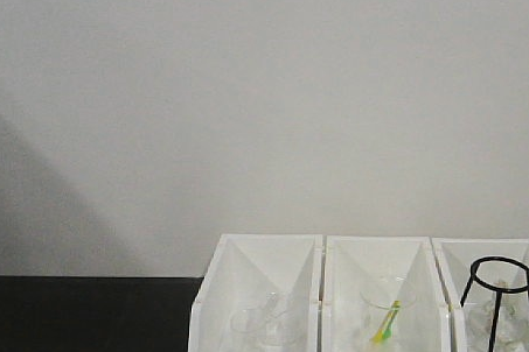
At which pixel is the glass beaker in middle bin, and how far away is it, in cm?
(388, 303), 88.0 cm
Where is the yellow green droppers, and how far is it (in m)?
(384, 330), 0.787 m
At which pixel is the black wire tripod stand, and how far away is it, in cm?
(484, 260), 85.2 cm
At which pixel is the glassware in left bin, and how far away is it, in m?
(253, 335), 0.804 m
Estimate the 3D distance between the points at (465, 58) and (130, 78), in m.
0.484
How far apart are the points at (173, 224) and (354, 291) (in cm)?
31.0
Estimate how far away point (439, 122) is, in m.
0.851
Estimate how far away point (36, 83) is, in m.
0.835
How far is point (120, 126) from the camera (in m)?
0.863
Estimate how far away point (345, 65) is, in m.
0.818
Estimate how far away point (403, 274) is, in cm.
87.0
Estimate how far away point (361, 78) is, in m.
0.829
